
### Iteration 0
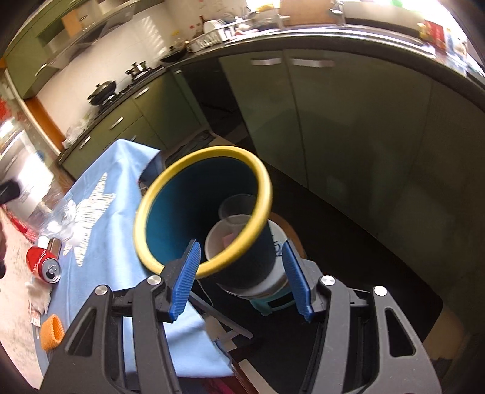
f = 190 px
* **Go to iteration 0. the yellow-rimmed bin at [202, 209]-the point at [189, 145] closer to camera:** the yellow-rimmed bin at [202, 209]

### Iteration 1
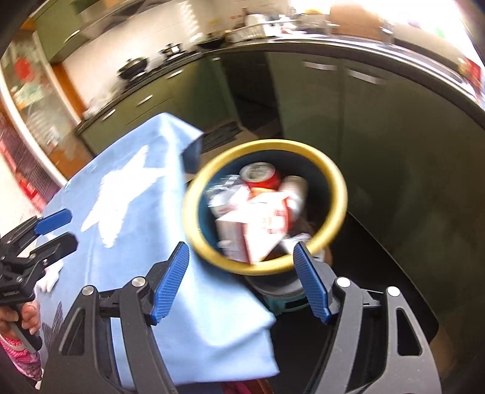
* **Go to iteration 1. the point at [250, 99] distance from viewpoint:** 107.5 centimetres
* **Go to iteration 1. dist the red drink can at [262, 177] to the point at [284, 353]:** 71.0 centimetres
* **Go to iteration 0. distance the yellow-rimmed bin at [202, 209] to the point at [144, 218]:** 13.2 centimetres
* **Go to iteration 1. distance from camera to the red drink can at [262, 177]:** 31.2 centimetres
